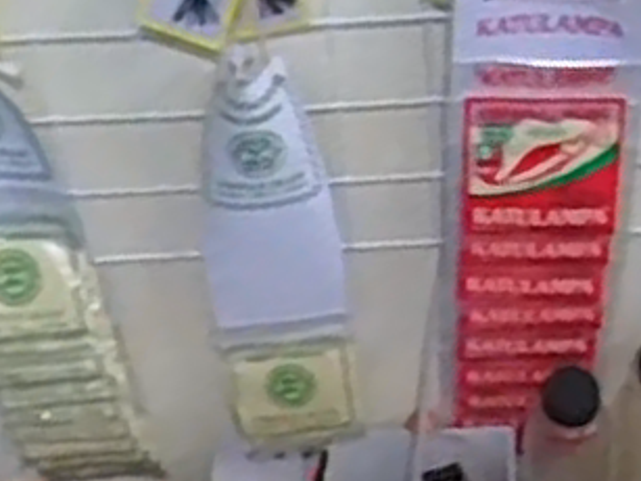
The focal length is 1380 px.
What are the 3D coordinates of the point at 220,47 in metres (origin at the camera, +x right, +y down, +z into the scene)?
(-0.057, -0.112, 0.817)

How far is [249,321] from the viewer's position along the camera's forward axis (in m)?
0.941

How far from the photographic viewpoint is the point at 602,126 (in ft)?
2.715

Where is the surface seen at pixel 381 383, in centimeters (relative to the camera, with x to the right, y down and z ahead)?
(4.4, 10.4, 100.1)

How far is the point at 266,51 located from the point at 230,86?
1.24 inches

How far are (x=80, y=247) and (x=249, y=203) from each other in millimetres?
125

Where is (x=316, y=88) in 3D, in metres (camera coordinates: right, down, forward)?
(-0.002, -0.091, 0.845)

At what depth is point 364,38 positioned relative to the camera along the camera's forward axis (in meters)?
0.823

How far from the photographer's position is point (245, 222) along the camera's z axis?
879 mm

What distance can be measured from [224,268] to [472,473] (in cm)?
27.1

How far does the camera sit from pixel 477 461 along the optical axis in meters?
1.035

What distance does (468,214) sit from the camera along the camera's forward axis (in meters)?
0.875

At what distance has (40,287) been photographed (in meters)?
0.918

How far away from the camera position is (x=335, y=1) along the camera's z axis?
80.8cm

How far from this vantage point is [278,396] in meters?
0.983

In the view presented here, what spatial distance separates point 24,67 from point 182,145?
0.104 meters

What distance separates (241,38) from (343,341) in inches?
9.71

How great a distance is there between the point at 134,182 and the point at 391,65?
7.26 inches
